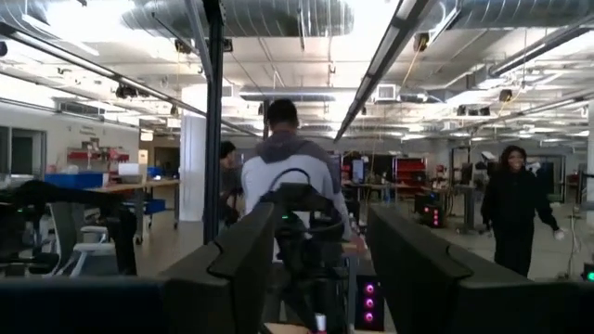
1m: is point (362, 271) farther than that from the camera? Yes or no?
yes
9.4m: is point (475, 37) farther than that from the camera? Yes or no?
no
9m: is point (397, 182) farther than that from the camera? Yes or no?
no
